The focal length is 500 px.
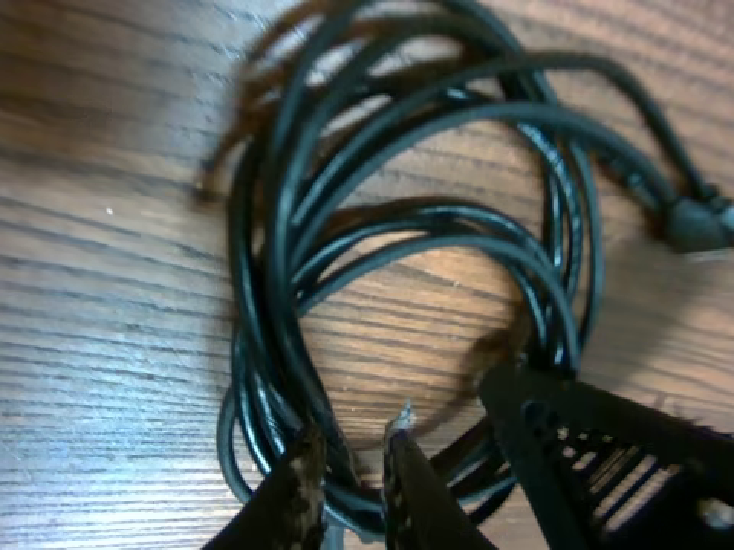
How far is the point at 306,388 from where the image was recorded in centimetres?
12.4

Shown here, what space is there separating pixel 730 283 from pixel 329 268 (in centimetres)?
17.7

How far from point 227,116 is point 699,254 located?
17.1 cm

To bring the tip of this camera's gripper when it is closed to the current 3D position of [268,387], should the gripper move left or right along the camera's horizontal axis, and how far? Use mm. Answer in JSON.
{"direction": "left", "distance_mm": 23}

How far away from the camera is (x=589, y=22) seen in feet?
0.428

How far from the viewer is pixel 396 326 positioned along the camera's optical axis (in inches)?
5.83

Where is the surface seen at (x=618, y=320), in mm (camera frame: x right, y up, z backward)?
(95, -17, -187)

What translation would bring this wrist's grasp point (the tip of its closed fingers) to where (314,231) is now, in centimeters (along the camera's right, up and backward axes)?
(-1.1, 4.4, -2.3)

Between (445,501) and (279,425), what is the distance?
0.239 ft

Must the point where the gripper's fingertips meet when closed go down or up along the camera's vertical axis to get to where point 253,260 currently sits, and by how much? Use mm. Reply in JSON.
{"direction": "up", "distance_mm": 37}

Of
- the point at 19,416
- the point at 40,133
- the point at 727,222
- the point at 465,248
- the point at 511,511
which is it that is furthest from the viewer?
the point at 511,511

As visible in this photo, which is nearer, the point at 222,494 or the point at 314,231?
the point at 314,231

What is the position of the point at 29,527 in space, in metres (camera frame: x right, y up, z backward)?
(-0.090, -0.067, -0.130)

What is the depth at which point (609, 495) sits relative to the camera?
0.444ft

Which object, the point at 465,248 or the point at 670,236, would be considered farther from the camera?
the point at 670,236

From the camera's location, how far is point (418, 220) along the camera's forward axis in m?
0.131

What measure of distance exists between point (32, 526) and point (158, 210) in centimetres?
9.4

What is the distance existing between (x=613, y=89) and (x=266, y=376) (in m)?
0.125

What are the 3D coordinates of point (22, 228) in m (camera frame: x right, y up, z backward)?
(-0.071, 0.010, -0.100)

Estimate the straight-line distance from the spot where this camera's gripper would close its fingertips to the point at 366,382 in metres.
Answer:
0.058

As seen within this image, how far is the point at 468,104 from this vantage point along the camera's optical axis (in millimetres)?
121

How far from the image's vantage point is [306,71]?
0.348 ft

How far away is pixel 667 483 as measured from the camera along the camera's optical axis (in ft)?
0.420

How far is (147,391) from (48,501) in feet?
0.133

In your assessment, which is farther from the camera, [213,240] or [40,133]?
[213,240]

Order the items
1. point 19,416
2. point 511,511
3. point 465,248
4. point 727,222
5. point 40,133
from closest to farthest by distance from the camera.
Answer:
point 40,133 < point 19,416 < point 465,248 < point 727,222 < point 511,511

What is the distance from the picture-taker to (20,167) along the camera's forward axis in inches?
3.78
